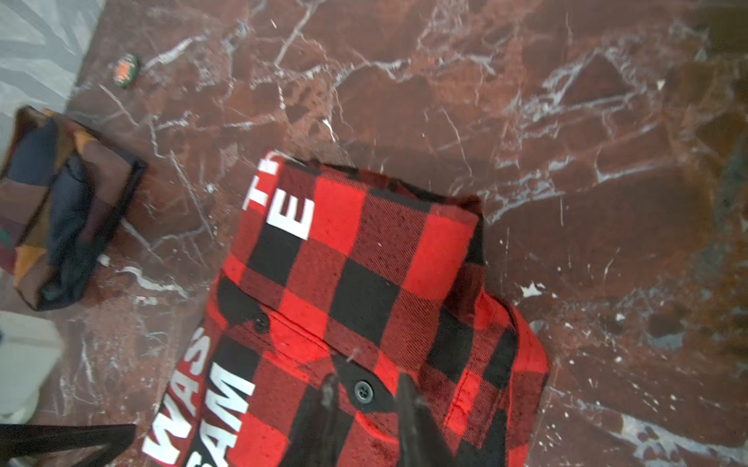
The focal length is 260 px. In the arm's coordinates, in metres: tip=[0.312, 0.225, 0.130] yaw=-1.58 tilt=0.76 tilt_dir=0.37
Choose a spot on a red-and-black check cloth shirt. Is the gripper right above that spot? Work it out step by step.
Red-and-black check cloth shirt: pixel (364, 300)
Spot straight below the gripper: (396, 353)
Gap right in the picture ≈ -0.017 m
Gap up in the picture ≈ 0.028 m
Picture right, in the arm's axes = (cos(yaw), sin(yaw)) = (cos(-1.58), sin(-1.58)) = (-0.009, -1.000)
Picture up, in the arm's axes = (-sin(yaw), cos(yaw)) = (1.000, -0.009)
Move = gap right × picture right + gap up × picture up = -0.017 × (-0.009, -1.000) + 0.028 × (1.000, -0.009) = (0.028, 0.017) m
Goal = tip + move = (0.312, 0.225) + (0.028, 0.017) = (0.340, 0.242) m
Length of the move = √(0.028² + 0.017²) = 0.033 m
Lined up (within 0.02 m)? 0.033 ≥ 0.02, so no
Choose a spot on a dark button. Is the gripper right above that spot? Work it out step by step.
Dark button: pixel (362, 390)
Spot straight below the gripper: (396, 353)
Gap right in the picture ≈ -0.023 m
Gap up in the picture ≈ -0.022 m
Picture right, in the arm's axes = (cos(yaw), sin(yaw)) = (cos(-1.58), sin(-1.58)) = (-0.009, -1.000)
Picture up, in the arm's axes = (-sin(yaw), cos(yaw)) = (1.000, -0.009)
Move = gap right × picture right + gap up × picture up = -0.023 × (-0.009, -1.000) + (-0.022) × (1.000, -0.009) = (-0.022, 0.023) m
Goal = tip + move = (0.312, 0.225) + (-0.022, 0.023) = (0.290, 0.248) m
Length of the move = √((-0.022)² + 0.023²) = 0.032 m
Lined up (within 0.02 m)? 0.032 ≥ 0.02, so no
